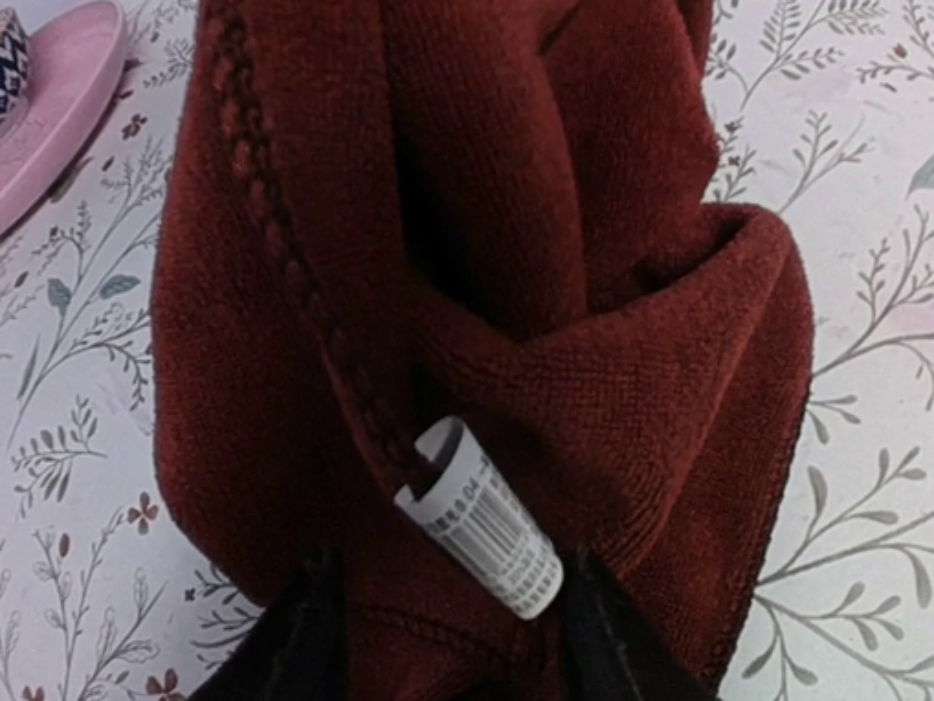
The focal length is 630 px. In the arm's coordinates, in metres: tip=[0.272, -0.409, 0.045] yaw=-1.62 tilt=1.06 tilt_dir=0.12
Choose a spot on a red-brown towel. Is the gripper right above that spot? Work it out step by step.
Red-brown towel: pixel (446, 158)
Where the gripper would land: (489, 586)
Gap right in the image ≈ 0.012 m, ignoring height (the point only appears left of the landing spot because of the viewpoint)
Gap up in the image ≈ 0.051 m
Image right, in the arm's axes = (cos(yaw), sin(yaw)) = (cos(-1.62), sin(-1.62)) = (-0.049, -0.999)
Image up, in the arm's axes = (-sin(yaw), cos(yaw)) = (0.999, -0.049)
Move = gap right · image right + gap up · image up = 0.012 · (-0.049, -0.999) + 0.051 · (0.999, -0.049) = (0.050, -0.014) m
New position = tip + move = (0.272, -0.409) + (0.050, -0.014) = (0.322, -0.423) m
Distance to move = √(0.050² + (-0.014)²) = 0.052 m
Lined up (within 0.02 m)? 0.052 ≥ 0.02, so no
